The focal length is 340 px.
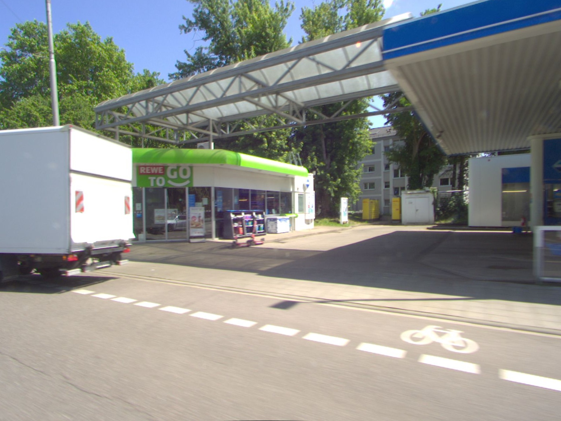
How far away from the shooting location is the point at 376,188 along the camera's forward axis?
57.6m

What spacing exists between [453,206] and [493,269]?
23043 mm

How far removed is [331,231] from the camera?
23.1 metres

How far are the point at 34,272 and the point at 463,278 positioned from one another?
438 inches

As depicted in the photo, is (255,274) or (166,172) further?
(166,172)

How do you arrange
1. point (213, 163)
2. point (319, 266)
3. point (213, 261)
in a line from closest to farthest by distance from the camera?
point (319, 266) → point (213, 261) → point (213, 163)

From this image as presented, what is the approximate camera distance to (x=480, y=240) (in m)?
16.5

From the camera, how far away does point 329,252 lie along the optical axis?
12.4 meters

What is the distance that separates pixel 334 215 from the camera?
31182 millimetres

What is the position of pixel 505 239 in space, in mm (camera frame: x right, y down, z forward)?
(10320, 1305, 16333)

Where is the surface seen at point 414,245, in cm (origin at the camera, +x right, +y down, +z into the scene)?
(548, 139, 1436)

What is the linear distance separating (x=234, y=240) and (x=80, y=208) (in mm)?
9327

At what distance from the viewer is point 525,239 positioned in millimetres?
16449

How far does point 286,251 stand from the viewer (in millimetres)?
12879

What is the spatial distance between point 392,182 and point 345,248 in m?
45.7

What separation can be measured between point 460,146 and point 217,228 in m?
13.9

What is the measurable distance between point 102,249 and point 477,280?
8.38m

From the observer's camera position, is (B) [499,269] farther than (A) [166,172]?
No

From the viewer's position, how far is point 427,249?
1295 centimetres

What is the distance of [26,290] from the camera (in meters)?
7.07

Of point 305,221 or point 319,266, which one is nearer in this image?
point 319,266

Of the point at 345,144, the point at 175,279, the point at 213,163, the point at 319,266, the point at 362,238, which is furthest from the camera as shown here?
the point at 345,144

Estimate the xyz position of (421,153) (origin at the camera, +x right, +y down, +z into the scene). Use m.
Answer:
(13.87, -5.40, 34.71)
